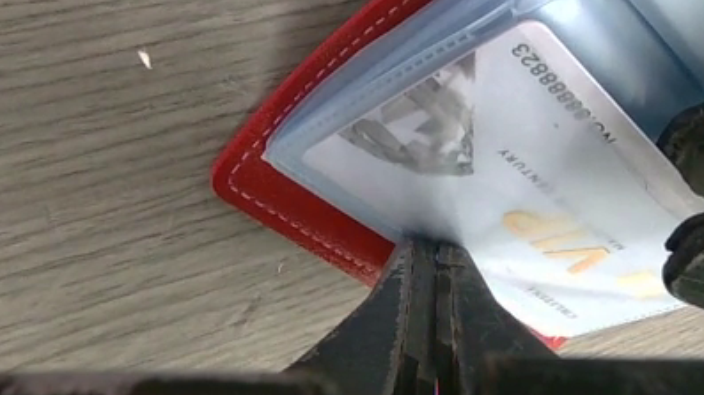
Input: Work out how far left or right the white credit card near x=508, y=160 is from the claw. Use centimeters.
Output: right by 1.4 centimeters
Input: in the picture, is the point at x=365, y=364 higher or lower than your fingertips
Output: lower
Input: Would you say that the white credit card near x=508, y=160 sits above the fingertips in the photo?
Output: yes
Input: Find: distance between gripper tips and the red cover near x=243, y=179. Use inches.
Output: 1.7 inches
